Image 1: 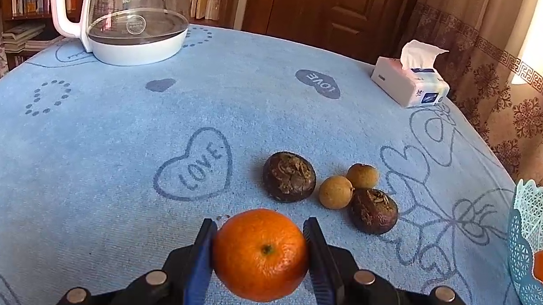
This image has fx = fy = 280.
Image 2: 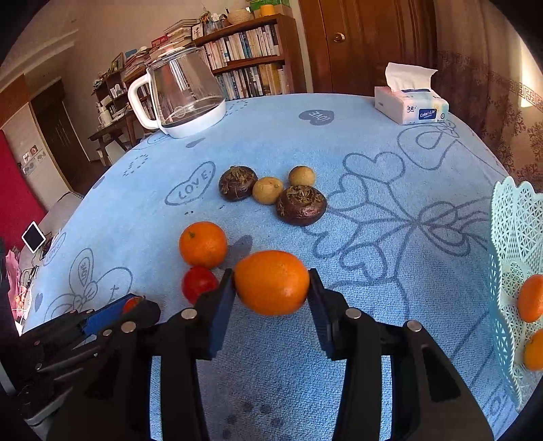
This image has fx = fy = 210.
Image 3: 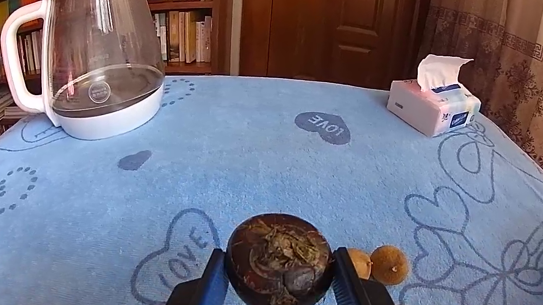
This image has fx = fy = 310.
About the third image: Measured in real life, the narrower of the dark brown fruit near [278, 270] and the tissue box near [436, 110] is the dark brown fruit.
